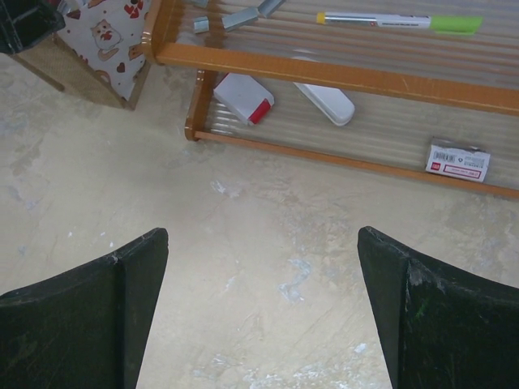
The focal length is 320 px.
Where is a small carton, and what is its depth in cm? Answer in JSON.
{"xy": [449, 158], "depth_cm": 39.3}
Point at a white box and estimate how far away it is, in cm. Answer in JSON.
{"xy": [244, 96], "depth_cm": 44.1}
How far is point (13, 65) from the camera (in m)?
0.536
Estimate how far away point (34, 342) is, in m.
0.063
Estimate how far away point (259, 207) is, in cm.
44.2
